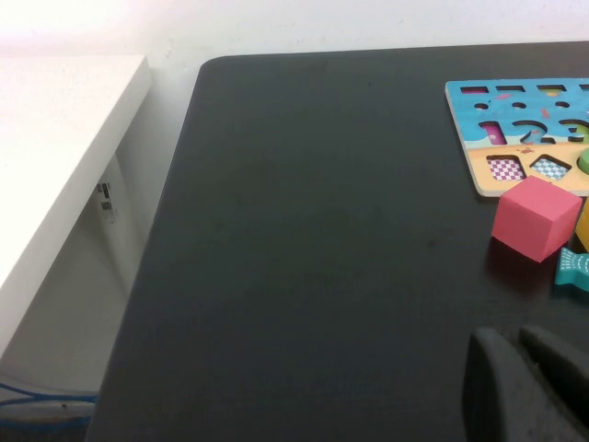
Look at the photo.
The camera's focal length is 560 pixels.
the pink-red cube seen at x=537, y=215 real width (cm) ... 5.5
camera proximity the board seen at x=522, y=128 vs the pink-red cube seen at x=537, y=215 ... pink-red cube
